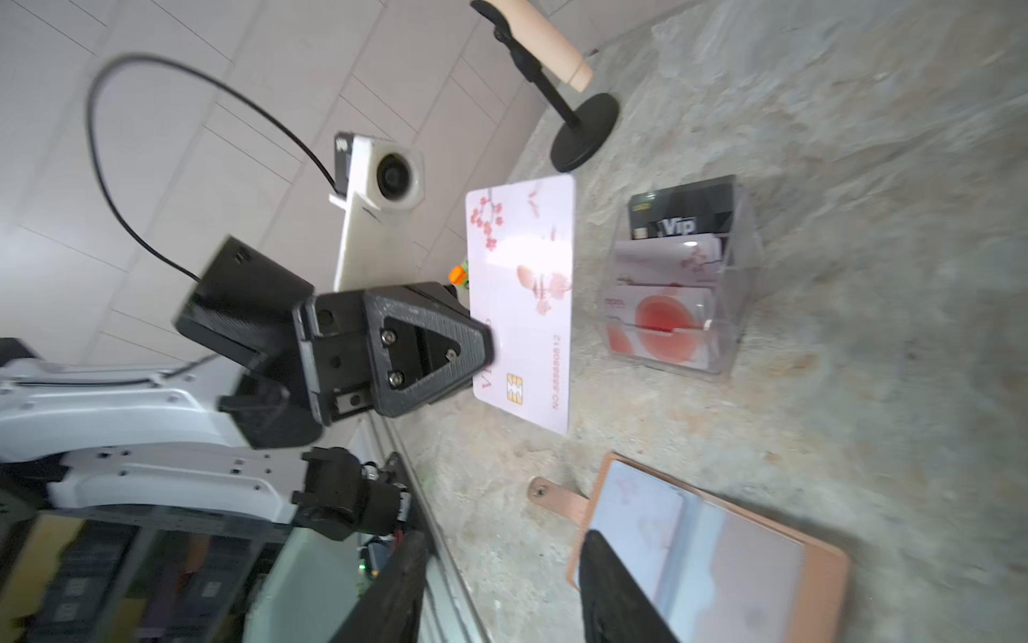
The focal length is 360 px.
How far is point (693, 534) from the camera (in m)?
0.240
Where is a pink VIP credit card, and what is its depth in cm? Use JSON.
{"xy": [519, 217], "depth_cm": 14.1}
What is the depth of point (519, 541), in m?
0.349
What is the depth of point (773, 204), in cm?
29.0
